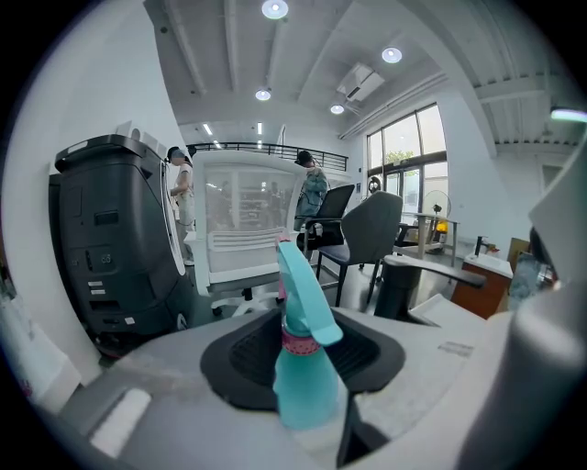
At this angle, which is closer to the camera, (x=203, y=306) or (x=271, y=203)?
(x=271, y=203)

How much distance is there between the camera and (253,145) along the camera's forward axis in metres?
4.708

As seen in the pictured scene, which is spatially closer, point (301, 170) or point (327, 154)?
point (301, 170)

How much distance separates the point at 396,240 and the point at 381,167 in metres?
4.464

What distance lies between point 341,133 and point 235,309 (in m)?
6.825

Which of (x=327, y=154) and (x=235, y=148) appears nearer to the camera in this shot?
(x=235, y=148)

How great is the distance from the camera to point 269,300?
94.7cm

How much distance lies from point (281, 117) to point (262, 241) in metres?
6.169

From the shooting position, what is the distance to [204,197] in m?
0.417

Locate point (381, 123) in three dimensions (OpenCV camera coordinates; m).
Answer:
(2.957, -4.013, 3.590)

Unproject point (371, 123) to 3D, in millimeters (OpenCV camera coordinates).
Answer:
(2675, -4074, 3744)

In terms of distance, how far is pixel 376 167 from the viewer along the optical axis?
4.428 metres

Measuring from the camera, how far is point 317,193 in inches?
64.77

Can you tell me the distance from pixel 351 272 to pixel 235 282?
141.8cm

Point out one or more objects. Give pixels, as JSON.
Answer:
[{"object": "bottle", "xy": [307, 390]}]

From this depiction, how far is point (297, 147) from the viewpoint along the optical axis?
5.007 meters

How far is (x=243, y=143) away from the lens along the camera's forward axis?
14.687 ft

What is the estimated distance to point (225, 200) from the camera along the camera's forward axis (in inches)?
18.00
